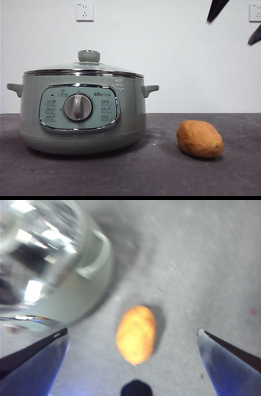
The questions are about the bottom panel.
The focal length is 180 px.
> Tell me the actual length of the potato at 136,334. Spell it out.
Nine centimetres.
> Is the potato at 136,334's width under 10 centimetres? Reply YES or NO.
YES.
